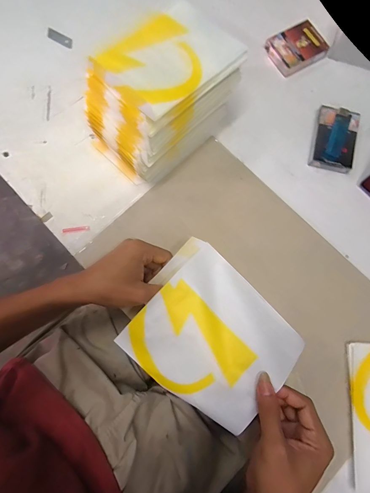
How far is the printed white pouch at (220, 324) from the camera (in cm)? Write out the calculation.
Opposite edges: (157, 273), (279, 390)
Real size: about 20.0 cm
Apparent size = sqrt((279 - 157)^2 + (390 - 273)^2) = 169 px
Focal length: about 280 px
Depth = focal length * real size / apparent size = 280 * 20.0 / 169 = 33.1 cm
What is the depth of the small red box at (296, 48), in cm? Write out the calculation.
Opposite edges: (271, 61), (321, 35)
Real size: about 9.3 cm
Apparent size = sqrt((321 - 271)^2 + (61 - 35)^2) = 56 px
Depth = focal length * real size / apparent size = 280 * 9.3 / 56 = 46.5 cm
